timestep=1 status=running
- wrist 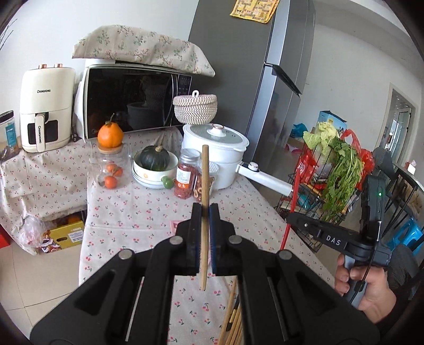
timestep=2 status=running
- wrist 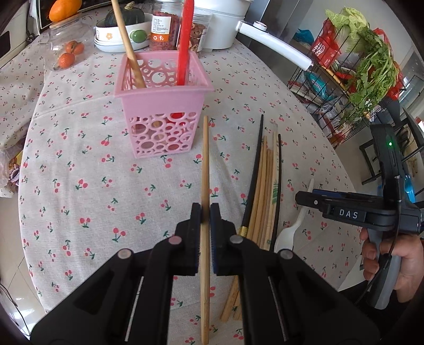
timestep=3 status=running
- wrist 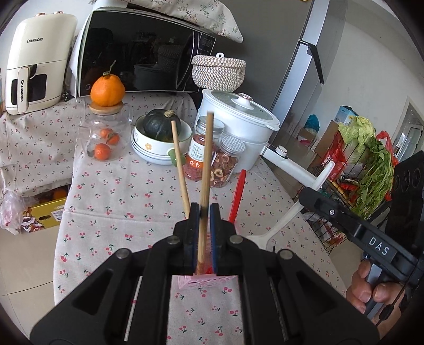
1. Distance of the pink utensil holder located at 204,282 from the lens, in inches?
6.8 inches
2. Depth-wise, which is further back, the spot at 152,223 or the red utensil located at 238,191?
the spot at 152,223
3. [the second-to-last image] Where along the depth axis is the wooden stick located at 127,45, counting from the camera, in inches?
4.2 inches
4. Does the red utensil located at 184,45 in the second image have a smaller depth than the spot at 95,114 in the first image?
yes
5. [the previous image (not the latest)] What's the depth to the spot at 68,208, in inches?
5.2 inches
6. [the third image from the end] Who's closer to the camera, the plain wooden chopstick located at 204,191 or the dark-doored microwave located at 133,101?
the plain wooden chopstick
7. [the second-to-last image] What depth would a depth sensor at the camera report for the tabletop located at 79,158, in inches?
6.4 inches
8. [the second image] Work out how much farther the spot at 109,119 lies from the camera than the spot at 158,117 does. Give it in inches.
2.4 inches
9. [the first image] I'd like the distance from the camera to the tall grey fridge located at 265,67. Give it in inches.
23.3 inches
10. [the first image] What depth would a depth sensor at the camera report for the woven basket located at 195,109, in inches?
21.0 inches
